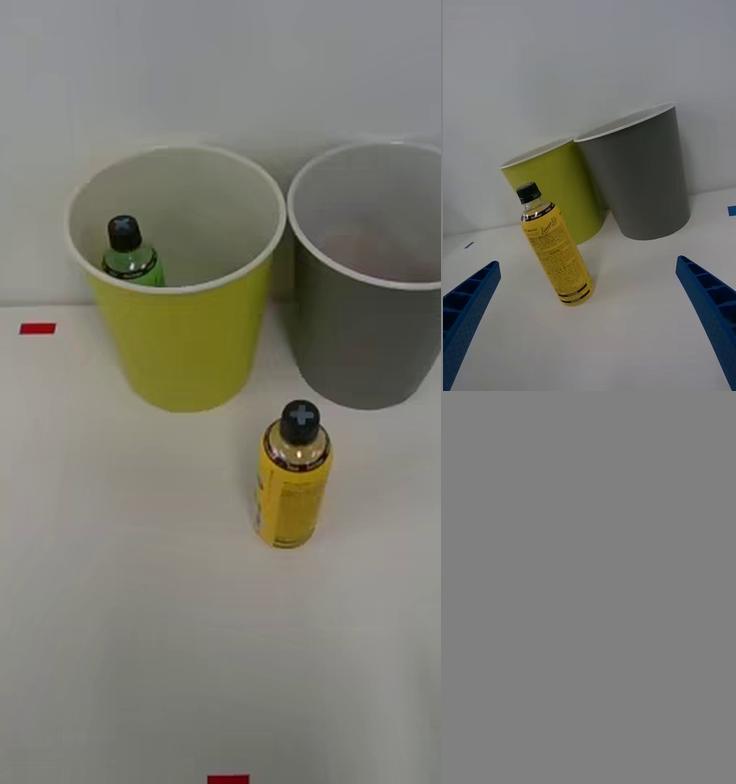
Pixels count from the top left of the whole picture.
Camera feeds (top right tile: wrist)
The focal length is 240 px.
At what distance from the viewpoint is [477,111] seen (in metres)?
0.675

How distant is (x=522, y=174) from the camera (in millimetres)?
490

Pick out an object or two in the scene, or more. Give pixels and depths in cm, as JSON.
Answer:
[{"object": "yellow bottle", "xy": [556, 253], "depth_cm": 35.1}, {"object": "light green bin", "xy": [569, 183], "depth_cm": 51.1}]

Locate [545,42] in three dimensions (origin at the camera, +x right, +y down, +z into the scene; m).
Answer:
(-0.096, -0.343, 0.530)

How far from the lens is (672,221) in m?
0.461

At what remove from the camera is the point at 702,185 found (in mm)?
570

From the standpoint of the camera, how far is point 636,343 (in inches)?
11.52

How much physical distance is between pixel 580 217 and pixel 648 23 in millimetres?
414

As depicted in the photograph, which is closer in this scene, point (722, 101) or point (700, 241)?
point (700, 241)

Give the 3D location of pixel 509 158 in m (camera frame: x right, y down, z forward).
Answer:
(-0.235, -0.114, 0.714)

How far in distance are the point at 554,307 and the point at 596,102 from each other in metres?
0.442

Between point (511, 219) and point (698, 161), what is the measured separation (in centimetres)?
62.0

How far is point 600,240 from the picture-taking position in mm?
542

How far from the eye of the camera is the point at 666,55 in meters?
0.473

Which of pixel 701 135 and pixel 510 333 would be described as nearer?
pixel 510 333

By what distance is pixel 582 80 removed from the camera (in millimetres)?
545

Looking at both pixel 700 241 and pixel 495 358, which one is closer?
pixel 495 358

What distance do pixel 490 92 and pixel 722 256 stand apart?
0.651 meters
